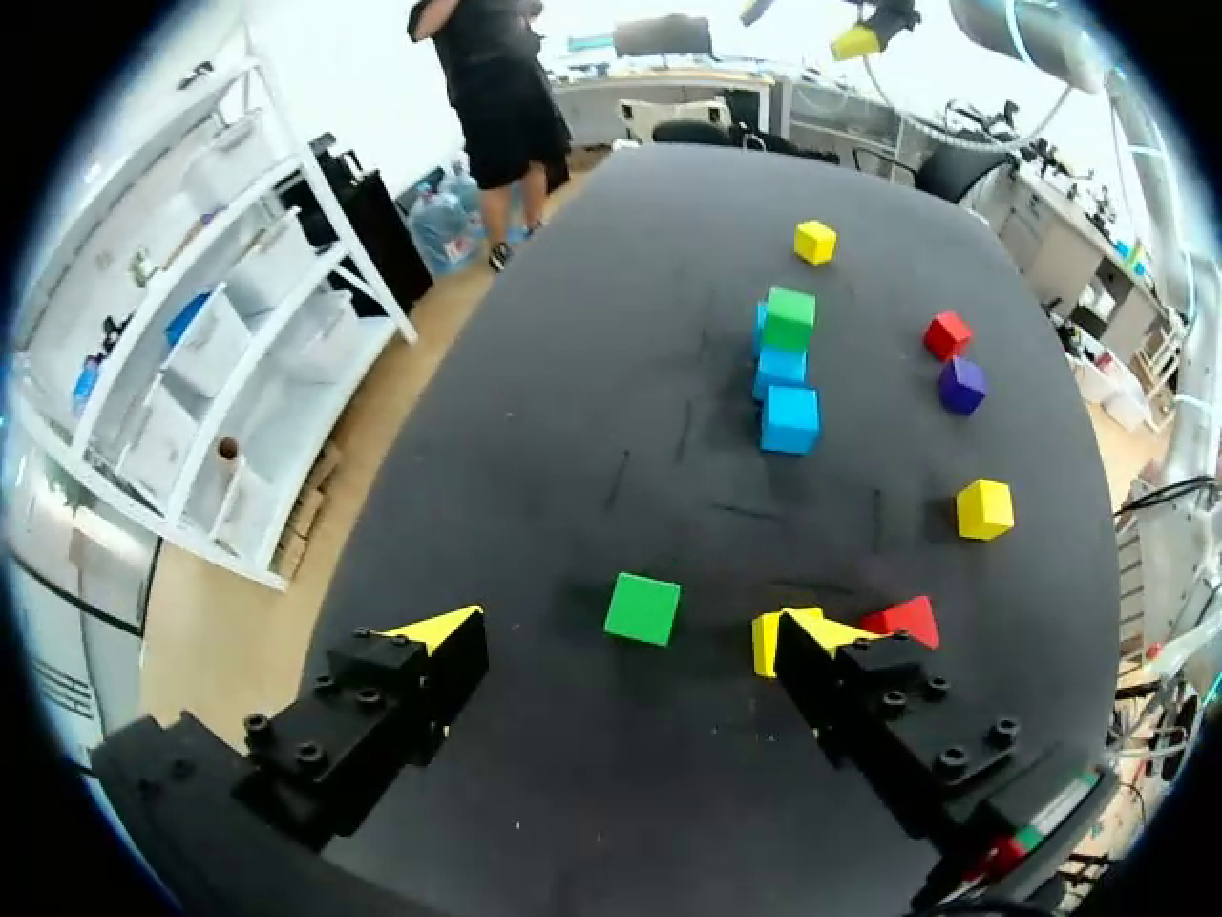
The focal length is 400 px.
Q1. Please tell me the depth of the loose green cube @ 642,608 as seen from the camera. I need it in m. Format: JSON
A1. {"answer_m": 0.178}

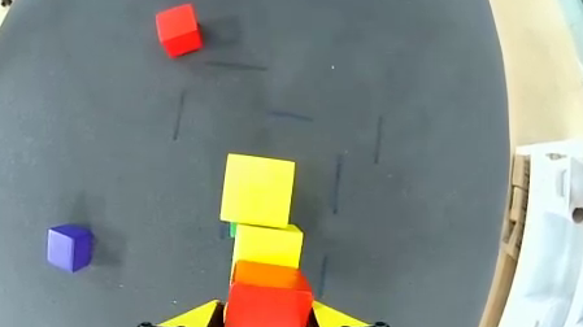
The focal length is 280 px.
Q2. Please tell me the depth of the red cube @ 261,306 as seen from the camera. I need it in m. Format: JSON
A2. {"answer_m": 0.088}

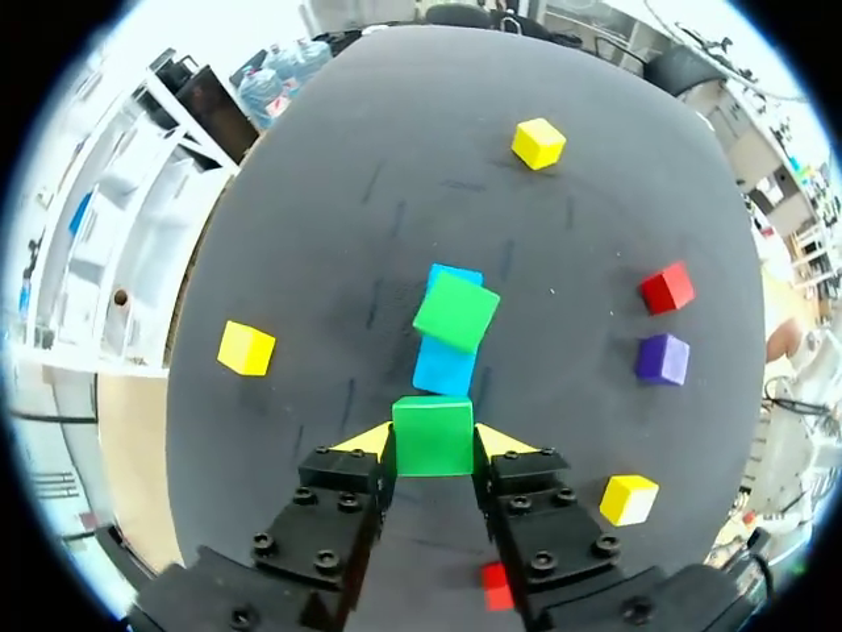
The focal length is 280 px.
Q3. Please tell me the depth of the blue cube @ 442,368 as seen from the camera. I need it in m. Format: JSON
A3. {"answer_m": 0.147}

